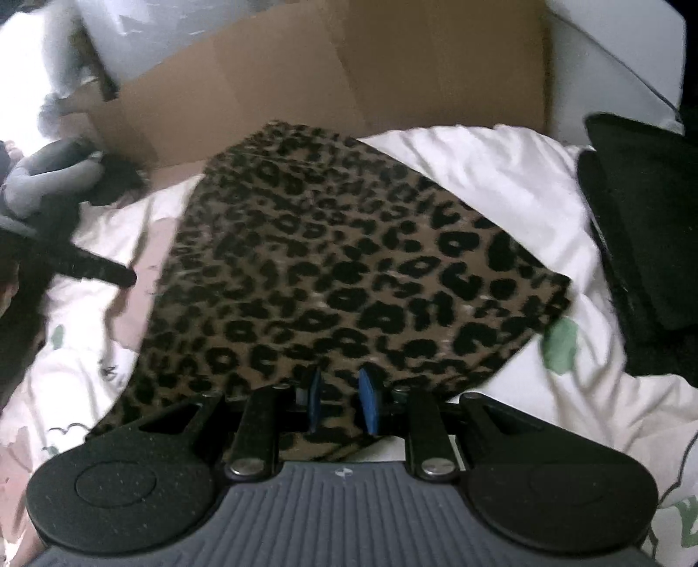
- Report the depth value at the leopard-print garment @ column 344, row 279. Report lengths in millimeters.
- 241 millimetres.
